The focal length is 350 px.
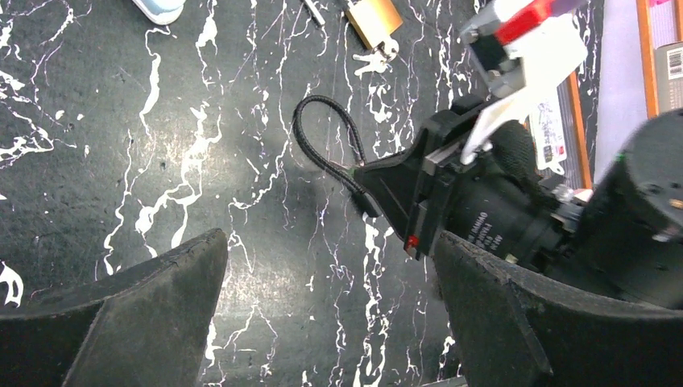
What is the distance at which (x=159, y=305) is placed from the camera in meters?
0.092

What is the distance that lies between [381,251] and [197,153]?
219mm

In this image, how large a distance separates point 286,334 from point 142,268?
10.20 inches

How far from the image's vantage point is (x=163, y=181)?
27.7 cm

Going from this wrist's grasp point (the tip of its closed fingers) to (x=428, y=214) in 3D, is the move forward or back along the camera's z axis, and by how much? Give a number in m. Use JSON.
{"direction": "forward", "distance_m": 0.058}

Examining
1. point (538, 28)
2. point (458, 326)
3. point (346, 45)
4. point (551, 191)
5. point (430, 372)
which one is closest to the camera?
point (458, 326)

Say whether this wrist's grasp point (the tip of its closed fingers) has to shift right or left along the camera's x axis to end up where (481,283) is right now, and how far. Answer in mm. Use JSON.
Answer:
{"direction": "right", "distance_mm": 46}

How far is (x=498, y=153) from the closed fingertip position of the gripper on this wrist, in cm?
10.4

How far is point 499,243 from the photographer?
191 millimetres

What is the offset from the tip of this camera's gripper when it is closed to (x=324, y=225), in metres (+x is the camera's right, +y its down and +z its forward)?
(-0.008, 0.011, 0.204)

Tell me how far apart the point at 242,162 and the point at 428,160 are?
0.182 m

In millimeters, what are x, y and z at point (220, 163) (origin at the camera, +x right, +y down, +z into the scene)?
(-99, -29, 299)

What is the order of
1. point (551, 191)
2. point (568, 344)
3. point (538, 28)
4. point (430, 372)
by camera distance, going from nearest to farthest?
point (568, 344)
point (538, 28)
point (551, 191)
point (430, 372)

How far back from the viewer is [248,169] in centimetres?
31.2

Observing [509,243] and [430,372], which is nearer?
[509,243]

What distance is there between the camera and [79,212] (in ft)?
0.813

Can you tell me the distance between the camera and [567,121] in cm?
56.5

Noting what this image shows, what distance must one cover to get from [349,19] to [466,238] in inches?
10.67

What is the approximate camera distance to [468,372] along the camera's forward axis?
0.373 ft

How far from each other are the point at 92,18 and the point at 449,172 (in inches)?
10.72

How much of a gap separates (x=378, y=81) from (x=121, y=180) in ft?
0.887

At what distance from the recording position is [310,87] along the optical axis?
13.52 inches

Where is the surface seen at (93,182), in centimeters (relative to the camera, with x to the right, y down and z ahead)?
(-17.6, -1.0, 25.2)

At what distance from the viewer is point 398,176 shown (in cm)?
25.2

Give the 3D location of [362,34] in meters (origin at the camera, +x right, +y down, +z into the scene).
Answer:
(0.029, -0.170, 0.362)

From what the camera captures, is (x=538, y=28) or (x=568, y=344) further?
(x=538, y=28)

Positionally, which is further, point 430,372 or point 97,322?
point 430,372
